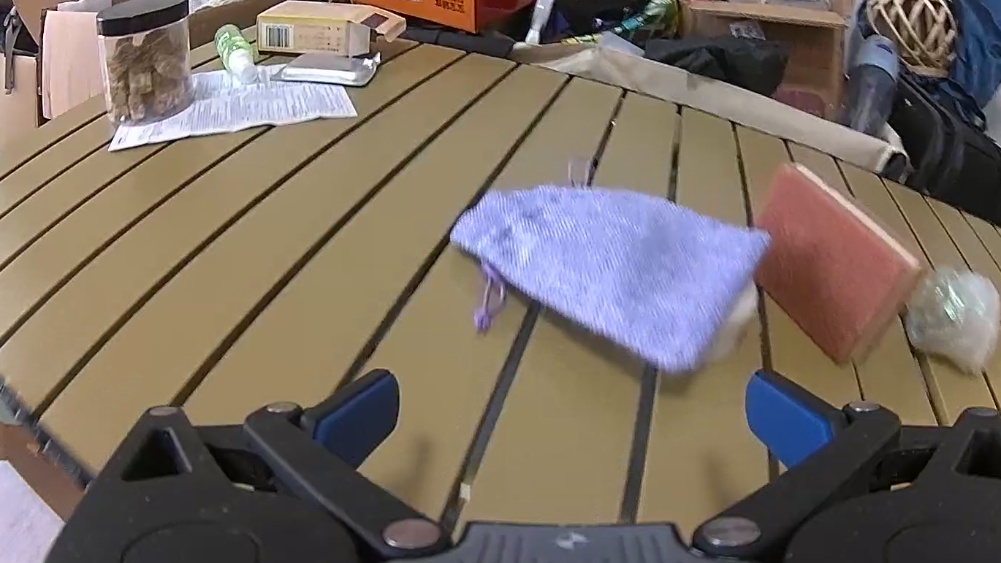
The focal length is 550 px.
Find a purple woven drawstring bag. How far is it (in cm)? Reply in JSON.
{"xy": [644, 271], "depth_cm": 24.7}
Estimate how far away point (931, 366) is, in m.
0.285
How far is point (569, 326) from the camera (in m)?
0.259
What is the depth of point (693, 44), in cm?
57.9
